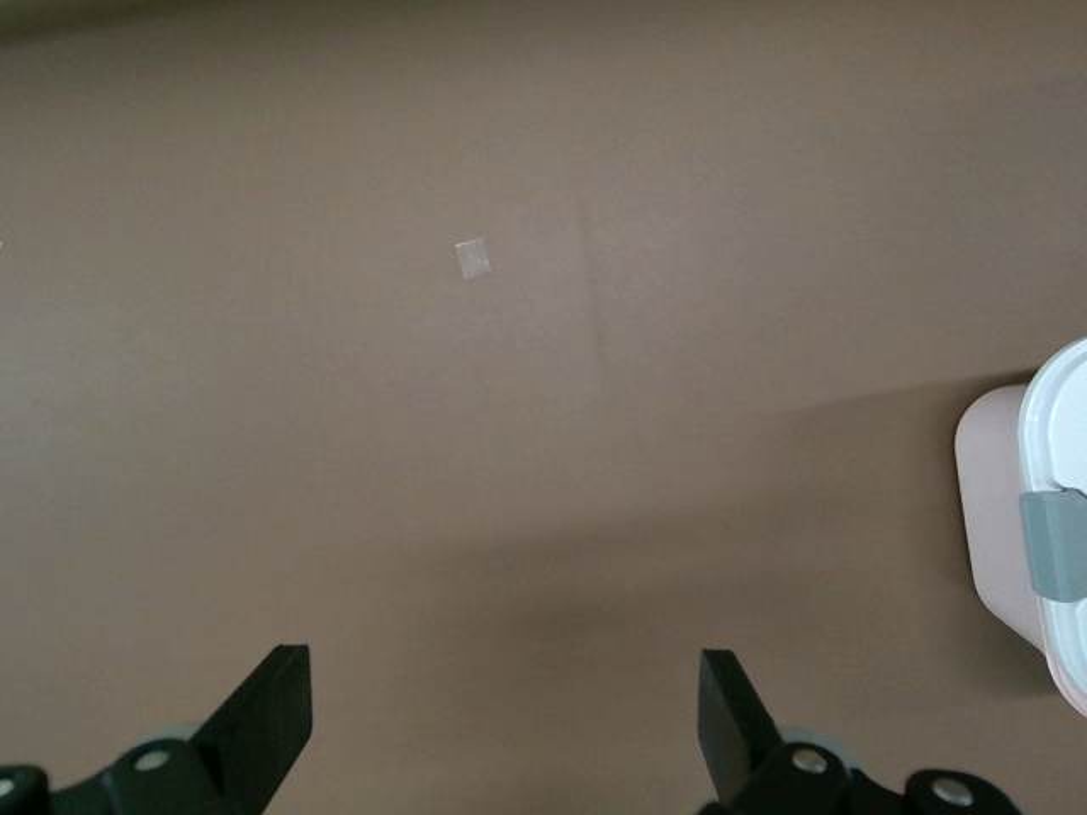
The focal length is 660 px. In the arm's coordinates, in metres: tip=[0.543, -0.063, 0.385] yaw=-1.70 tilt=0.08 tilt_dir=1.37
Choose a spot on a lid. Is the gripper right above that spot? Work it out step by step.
Lid: at (1055, 403)
Going straight down, the gripper lands at: (573, 448)
Gap right in the image ≈ 0.312 m
Gap up in the image ≈ 0.043 m
Image right, in the arm's axes = (cos(yaw), sin(yaw)) = (cos(-1.70), sin(-1.70)) = (-0.129, -0.992)
Image up, in the arm's axes = (-sin(yaw), cos(yaw)) = (0.992, -0.129)
Move = gap right * image right + gap up * image up = 0.312 * (-0.129, -0.992) + 0.043 * (0.992, -0.129) = (0.002, -0.315) m
Goal = tip + move = (0.543, -0.063) + (0.002, -0.315) = (0.545, -0.378) m
Distance to move = sqrt(0.002^2 + (-0.315)^2) = 0.315 m
Lined up (within 0.02 m)? 0.315 >= 0.02, so no
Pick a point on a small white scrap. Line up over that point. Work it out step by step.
Small white scrap: at (473, 250)
Going straight down, the gripper lands at: (573, 448)
Gap right in the image ≈ -0.084 m
Gap up in the image ≈ 0.170 m
Image right, in the arm's axes = (cos(yaw), sin(yaw)) = (cos(-1.70), sin(-1.70)) = (-0.129, -0.992)
Image up, in the arm's axes = (-sin(yaw), cos(yaw)) = (0.992, -0.129)
Move = gap right * image right + gap up * image up = -0.084 * (-0.129, -0.992) + 0.170 * (0.992, -0.129) = (0.179, 0.061) m
Goal = tip + move = (0.543, -0.063) + (0.179, 0.061) = (0.722, -0.002) m
Distance to move = sqrt(0.179^2 + 0.061^2) = 0.189 m
Already lined up (within 0.02 m)? 0.189 >= 0.02, so no
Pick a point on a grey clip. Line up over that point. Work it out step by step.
Grey clip: at (1055, 517)
Going straight down, the gripper lands at: (573, 448)
Gap right in the image ≈ 0.297 m
Gap up in the image ≈ -0.024 m
Image right, in the arm's axes = (cos(yaw), sin(yaw)) = (cos(-1.70), sin(-1.70)) = (-0.129, -0.992)
Image up, in the arm's axes = (-sin(yaw), cos(yaw)) = (0.992, -0.129)
Move = gap right * image right + gap up * image up = 0.297 * (-0.129, -0.992) + (-0.024) * (0.992, -0.129) = (-0.062, -0.292) m
Goal = tip + move = (0.543, -0.063) + (-0.062, -0.292) = (0.481, -0.355) m
Distance to move = sqrt((-0.062)^2 + (-0.292)^2) = 0.299 m
Already lined up (within 0.02 m)? 0.299 >= 0.02, so no
